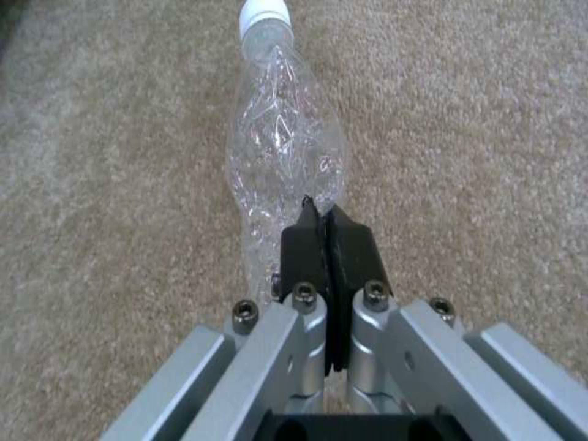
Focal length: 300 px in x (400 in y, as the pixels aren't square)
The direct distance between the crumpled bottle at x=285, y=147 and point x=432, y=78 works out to 13.4 cm.
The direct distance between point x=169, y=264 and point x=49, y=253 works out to 8.0 cm.
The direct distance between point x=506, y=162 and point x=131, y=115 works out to 26.6 cm.
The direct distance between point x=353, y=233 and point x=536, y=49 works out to 21.6 cm.
